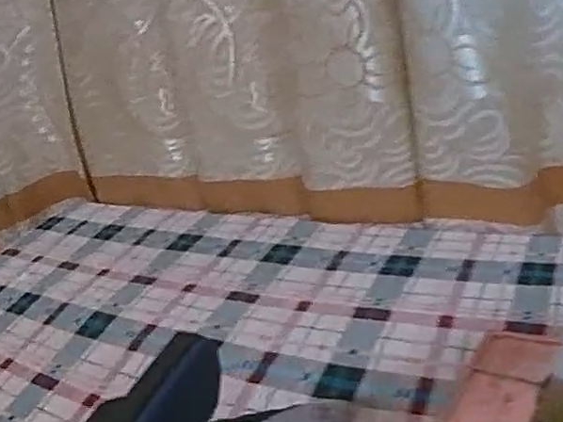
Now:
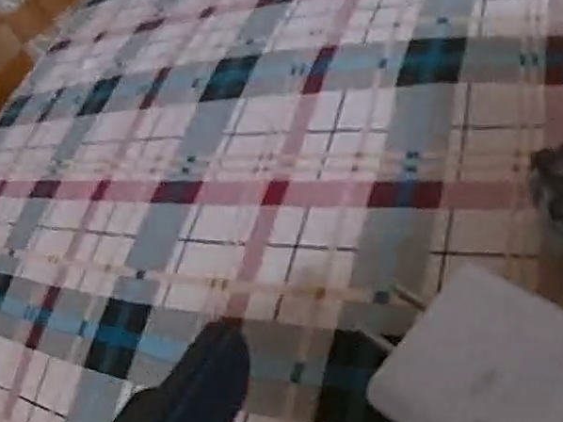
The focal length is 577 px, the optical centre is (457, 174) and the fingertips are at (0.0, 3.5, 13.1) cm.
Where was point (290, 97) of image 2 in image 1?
[120, 349]
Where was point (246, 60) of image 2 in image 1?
[108, 317]
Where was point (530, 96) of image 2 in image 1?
[235, 386]
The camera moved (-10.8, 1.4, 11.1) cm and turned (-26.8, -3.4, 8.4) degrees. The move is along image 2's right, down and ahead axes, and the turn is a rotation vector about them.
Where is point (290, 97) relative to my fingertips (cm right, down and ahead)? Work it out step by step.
Match in image 1: (120, 349)
Lens distortion: too large to triangulate
Estimated depth ≈ 19.6 cm
Right of the camera ≈ -5.9 cm
Down from the camera ≈ -2.7 cm
Offset = (right, down, depth) − fingertips = (-5.9, -2.7, 19.6) − (0.0, 3.5, 13.1) = (-5.9, -6.2, 6.5) cm
Between the fingers? no
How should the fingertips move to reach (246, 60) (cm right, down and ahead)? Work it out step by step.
Match in image 1: (108, 317)
Lens distortion: too large to triangulate
Estimated depth ≈ 21.7 cm
Right of the camera ≈ -8.4 cm
Down from the camera ≈ -4.5 cm
Offset = (right, down, depth) − fingertips = (-8.4, -4.5, 21.7) − (0.0, 3.5, 13.1) = (-8.4, -8.0, 8.6) cm
Between the fingers? no
